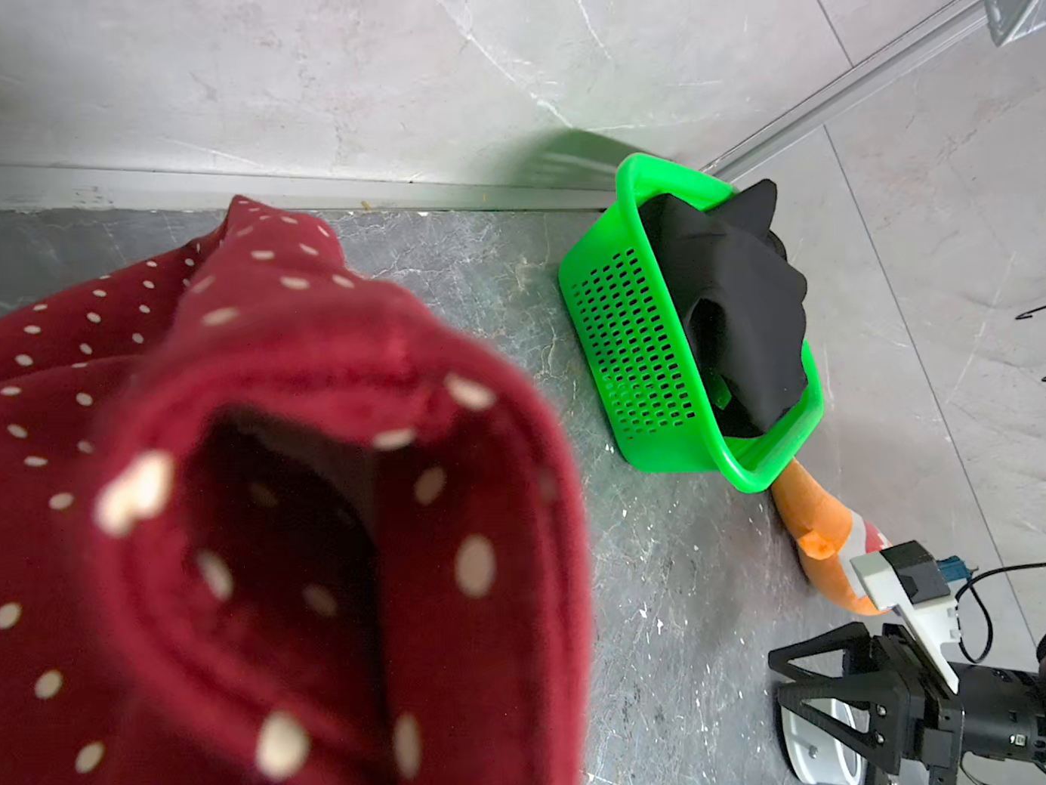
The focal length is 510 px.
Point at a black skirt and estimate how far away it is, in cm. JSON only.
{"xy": [738, 314], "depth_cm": 38.9}
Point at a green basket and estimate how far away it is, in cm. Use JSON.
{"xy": [619, 337], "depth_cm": 40.5}
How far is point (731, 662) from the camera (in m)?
0.471
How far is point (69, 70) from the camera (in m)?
0.181
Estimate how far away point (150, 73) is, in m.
0.196
